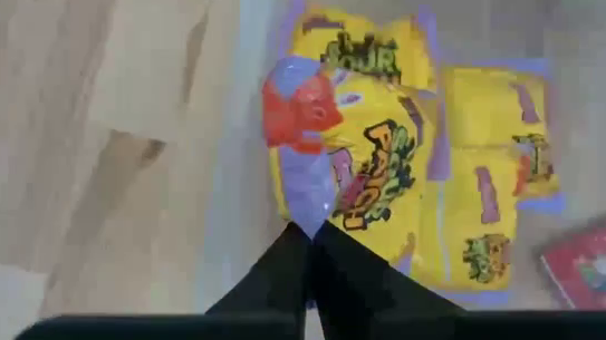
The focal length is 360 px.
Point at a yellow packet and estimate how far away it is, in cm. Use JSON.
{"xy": [468, 227], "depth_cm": 14.3}
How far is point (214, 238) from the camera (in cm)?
17.5
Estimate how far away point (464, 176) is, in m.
0.144
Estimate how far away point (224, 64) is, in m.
0.176
